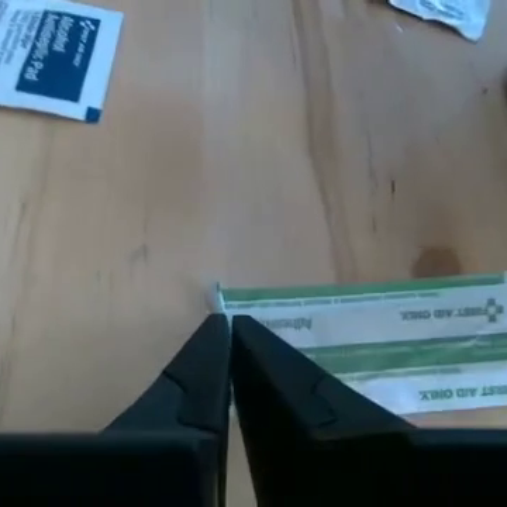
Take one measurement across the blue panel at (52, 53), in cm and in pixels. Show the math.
Real span: about 1.9 cm
Edges: (31, 47), (88, 64)
Apparent span = sqrt((88 - 31)^2 + (64 - 47)^2) = 59 px
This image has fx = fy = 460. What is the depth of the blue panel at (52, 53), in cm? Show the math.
Depth = focal length * real span / apparent span = 460 * 1.9 / 59 = 14.8 cm
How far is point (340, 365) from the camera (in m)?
0.116
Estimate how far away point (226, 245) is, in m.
0.128
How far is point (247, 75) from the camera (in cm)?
15.4
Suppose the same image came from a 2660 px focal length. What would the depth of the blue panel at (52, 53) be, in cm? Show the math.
Depth = focal length * real span / apparent span = 2660 * 1.9 / 59 = 85.7 cm
